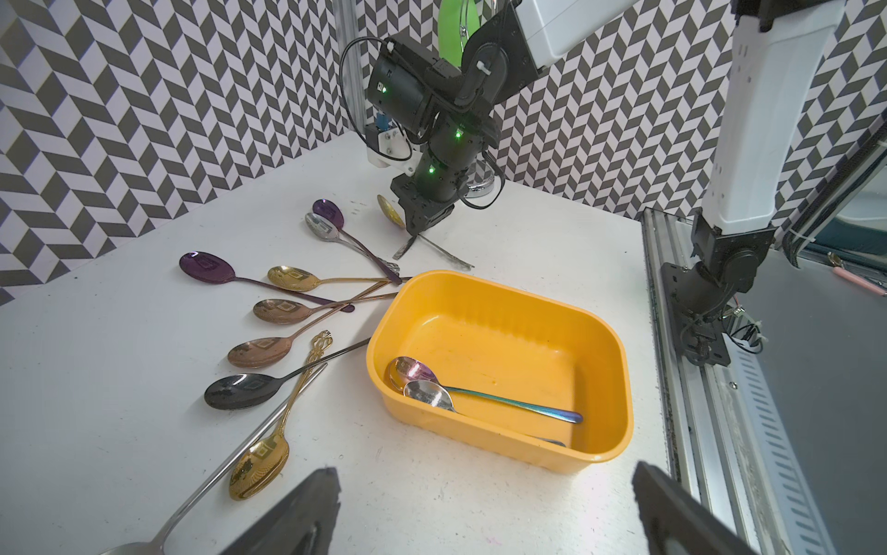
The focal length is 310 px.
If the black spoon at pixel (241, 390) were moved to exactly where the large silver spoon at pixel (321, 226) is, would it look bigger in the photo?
no
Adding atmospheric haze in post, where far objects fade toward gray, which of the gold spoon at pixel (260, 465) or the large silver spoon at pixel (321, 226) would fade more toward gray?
the large silver spoon
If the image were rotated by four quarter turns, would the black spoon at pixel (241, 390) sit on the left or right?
left
